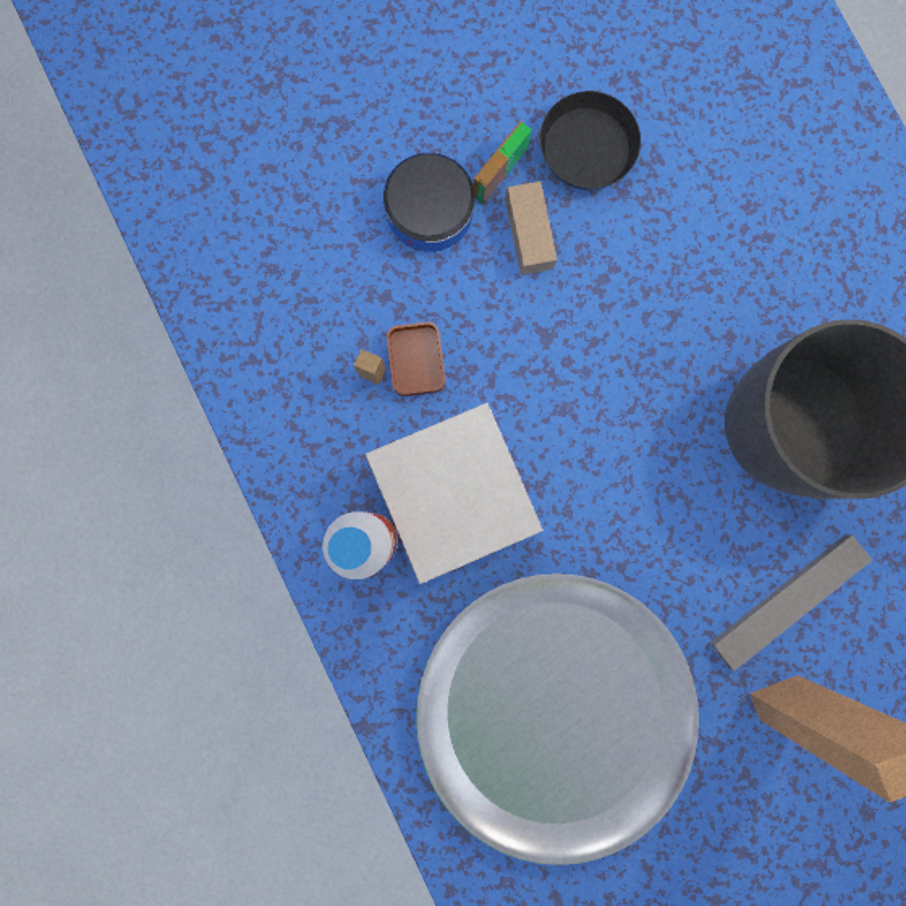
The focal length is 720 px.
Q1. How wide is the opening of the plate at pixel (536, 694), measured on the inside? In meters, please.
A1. about 0.250 m

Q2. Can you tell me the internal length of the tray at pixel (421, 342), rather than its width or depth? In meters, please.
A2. about 0.061 m

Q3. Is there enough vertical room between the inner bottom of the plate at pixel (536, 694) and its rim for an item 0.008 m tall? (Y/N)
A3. Y

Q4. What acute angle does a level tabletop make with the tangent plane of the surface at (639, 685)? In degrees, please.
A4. about 0°

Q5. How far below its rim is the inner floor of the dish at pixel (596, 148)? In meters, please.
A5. about 0.017 m

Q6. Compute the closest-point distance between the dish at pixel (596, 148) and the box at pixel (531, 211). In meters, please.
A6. about 0.017 m

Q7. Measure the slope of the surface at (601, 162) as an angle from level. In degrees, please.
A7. about 0°

